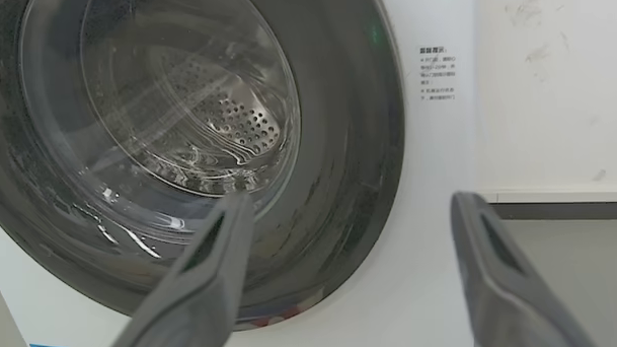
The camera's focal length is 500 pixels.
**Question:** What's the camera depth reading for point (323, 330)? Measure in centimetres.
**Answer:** roughly 57.9 cm

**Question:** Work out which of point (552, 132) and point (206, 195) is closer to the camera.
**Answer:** point (206, 195)

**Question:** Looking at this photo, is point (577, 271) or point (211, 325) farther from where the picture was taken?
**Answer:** point (577, 271)

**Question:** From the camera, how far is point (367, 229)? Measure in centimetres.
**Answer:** roughly 45.1 cm

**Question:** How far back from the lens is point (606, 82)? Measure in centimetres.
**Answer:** roughly 94.8 cm

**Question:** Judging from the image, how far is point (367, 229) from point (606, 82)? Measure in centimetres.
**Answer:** roughly 76.4 cm

